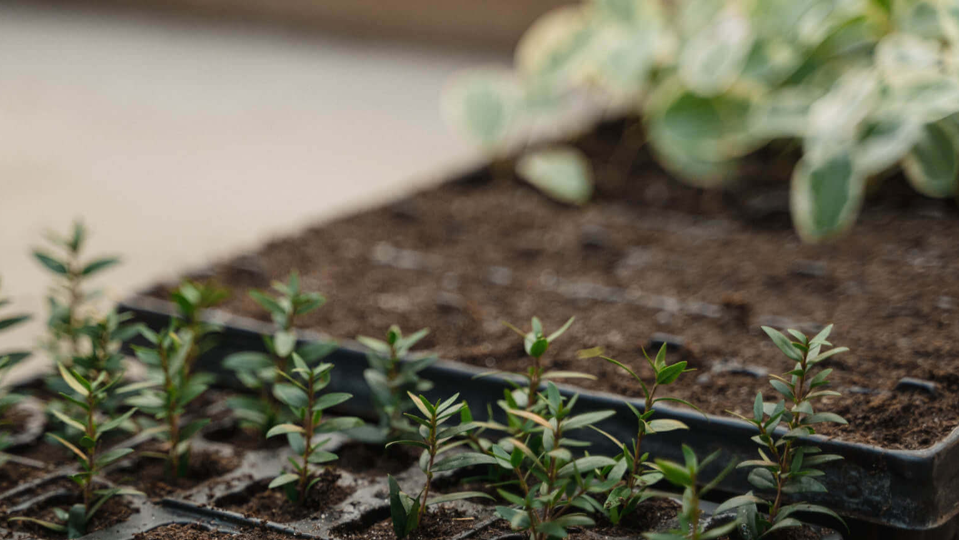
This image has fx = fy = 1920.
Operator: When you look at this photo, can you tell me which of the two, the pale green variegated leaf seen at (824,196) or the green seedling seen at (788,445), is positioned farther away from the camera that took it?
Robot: The pale green variegated leaf is deeper.
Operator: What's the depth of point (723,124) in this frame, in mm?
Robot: 754 mm from the camera.
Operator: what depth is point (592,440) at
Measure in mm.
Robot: 524 mm or so.
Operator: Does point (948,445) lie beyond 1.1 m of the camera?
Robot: No.
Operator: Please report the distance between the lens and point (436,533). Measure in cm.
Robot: Looks like 48.8 cm.
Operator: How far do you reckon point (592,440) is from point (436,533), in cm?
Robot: Close to 6.1 cm.
